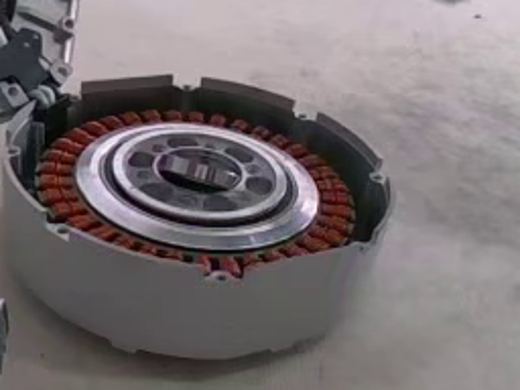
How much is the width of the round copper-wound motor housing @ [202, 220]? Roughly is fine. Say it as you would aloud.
Nine centimetres

